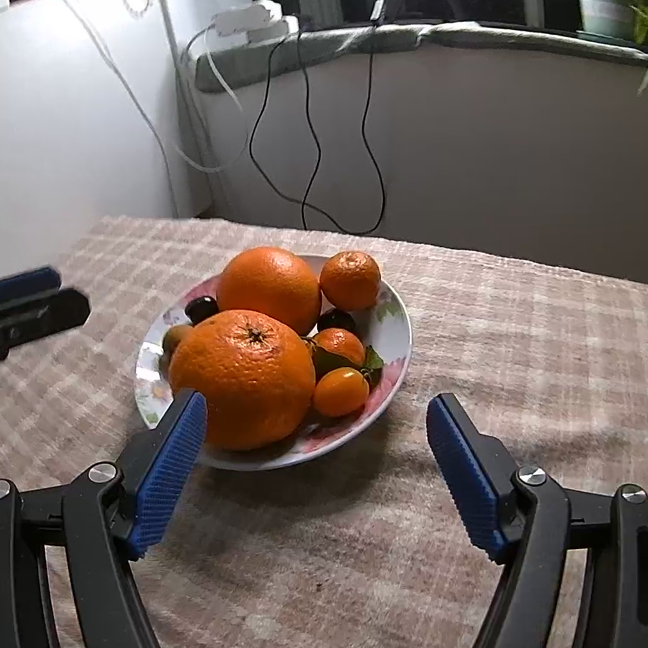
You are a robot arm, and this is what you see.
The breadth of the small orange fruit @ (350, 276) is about 3.8 cm.
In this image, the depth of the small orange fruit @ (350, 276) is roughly 23.7 cm.
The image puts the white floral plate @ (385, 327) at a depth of 23.9 cm.
